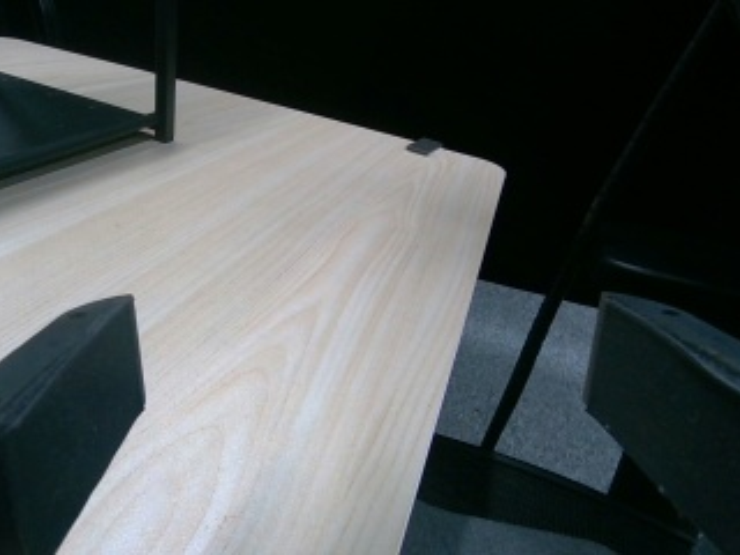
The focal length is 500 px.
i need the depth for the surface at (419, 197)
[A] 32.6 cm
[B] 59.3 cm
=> [A] 32.6 cm
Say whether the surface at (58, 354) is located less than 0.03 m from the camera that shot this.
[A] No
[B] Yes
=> [A] No
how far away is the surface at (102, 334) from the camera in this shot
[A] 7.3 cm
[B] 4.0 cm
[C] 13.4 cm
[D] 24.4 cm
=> [A] 7.3 cm
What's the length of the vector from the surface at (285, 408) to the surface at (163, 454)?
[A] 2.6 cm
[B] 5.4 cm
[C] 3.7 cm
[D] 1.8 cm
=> [C] 3.7 cm
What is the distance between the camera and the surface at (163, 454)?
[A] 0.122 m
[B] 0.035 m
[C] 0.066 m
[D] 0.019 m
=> [A] 0.122 m
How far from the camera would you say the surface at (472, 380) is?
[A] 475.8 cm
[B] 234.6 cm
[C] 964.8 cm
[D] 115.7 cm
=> [D] 115.7 cm
